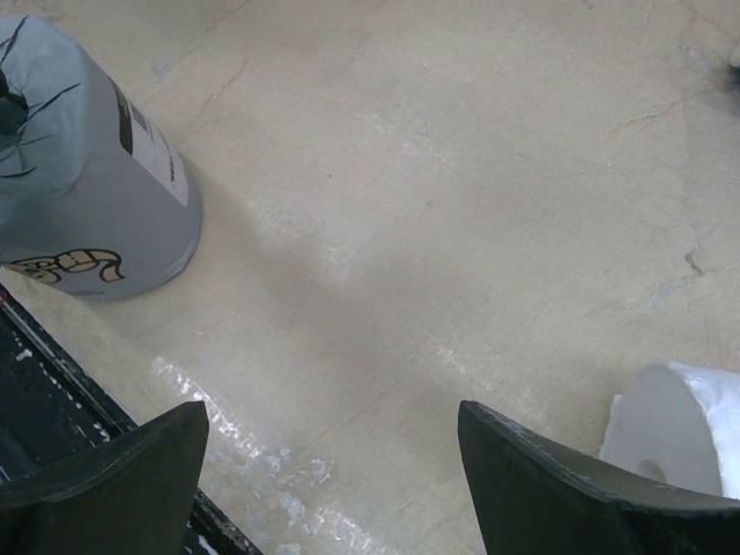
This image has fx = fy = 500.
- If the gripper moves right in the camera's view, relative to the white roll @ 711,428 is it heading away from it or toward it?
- Toward it.
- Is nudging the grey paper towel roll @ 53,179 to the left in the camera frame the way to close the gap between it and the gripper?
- No.
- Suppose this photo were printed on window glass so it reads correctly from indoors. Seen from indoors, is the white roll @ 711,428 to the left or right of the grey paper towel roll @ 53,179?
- Right.
